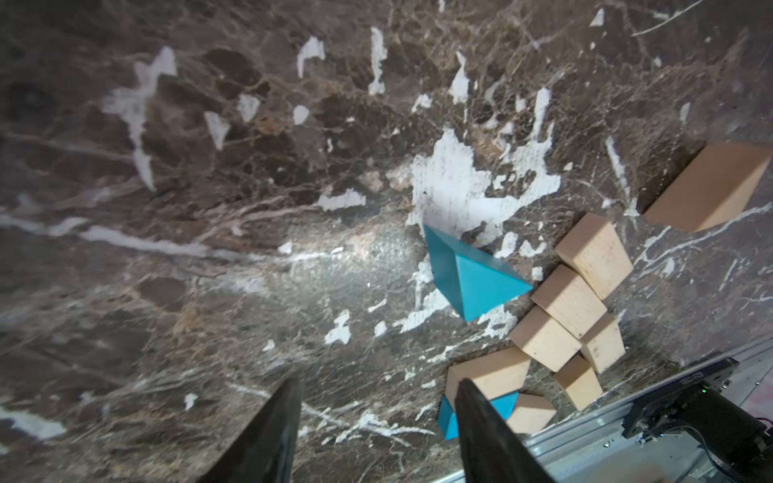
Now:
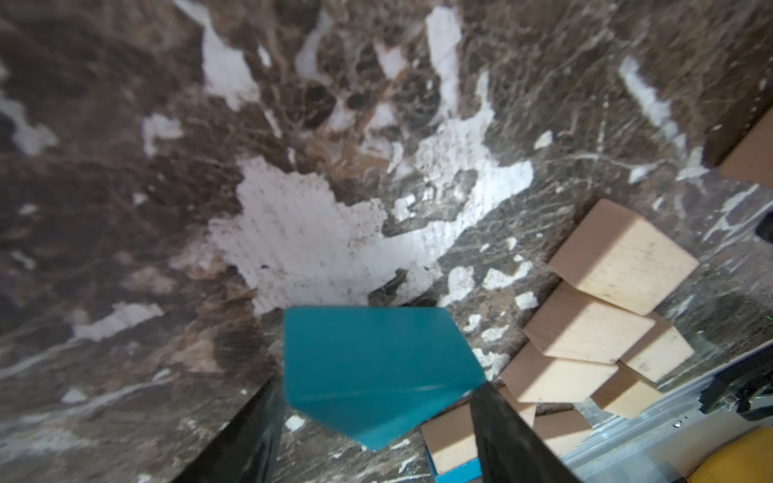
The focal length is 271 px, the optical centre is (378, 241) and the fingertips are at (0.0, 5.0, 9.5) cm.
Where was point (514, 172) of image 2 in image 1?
[552, 180]
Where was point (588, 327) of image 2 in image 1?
[573, 294]
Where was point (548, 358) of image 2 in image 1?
[546, 315]
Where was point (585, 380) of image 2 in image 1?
[562, 348]
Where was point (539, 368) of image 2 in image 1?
[539, 324]
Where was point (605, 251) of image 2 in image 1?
[590, 238]
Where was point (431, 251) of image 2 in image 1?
[502, 215]
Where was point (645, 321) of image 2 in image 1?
[602, 306]
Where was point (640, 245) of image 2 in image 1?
[607, 241]
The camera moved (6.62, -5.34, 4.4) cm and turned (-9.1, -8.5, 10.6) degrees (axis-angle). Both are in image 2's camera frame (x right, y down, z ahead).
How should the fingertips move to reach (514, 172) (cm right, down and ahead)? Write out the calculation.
Same point in image 1: (552, 180)
Lens distortion: small
Corrected for the turn = (552, 180) rotated by (9.1, 8.5, -10.6) degrees = (607, 80)
Shift in x = 607 - 514 = 93 px
Pixels from centre = 607 - 378 = 229 px
Depth = (focal length · move right - pixels from centre · move ahead) / shift = (271 · 6.62 - 229 · 4.4) / 93 = (1794.02 - 1007.6) / 93 = 786.42 / 93 = 8.5 cm
Right of the camera = (x - centre x) · depth / focal length = (514 - 378) · 8.5 / 271 = 4.3 cm
Down from the camera = (y - centre y) · depth / focal length = (172 - 241) · 8.5 / 271 = -2.2 cm
From the fingertips = (right, down, depth) - fingertips = (4.3, -2.2, 8.5) - (0.0, 5.0, 9.5) = (4.3, -7.2, -1.0) cm
If I closed now, would that point be between the fingertips? no
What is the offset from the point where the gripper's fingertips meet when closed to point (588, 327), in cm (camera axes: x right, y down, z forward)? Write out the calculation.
Same point in image 1: (573, 294)
Lens distortion: small
Corrected for the turn = (573, 294) rotated by (9.1, 8.5, -10.6) degrees = (643, 209)
Shift in y = 209 - 327 = -118 px
Pixels from centre = 209 - 241 = -32 px
Depth = (focal length · move down - pixels from centre · move ahead) / shift = (271 · (-5.34) - (-32) · 4.4) / (-118) = (-1447.14 - (-140.8)) / (-118) = -1306.34 / (-118) = 11.1 cm
Right of the camera ≈ 8.6 cm
Down from the camera ≈ 3.3 cm
From the fingertips = (right, down, depth) - fingertips = (8.6, 3.3, 11.1) - (0.0, 5.0, 9.5) = (8.6, -1.7, 1.6) cm
If I closed now, would that point be between the fingertips? no
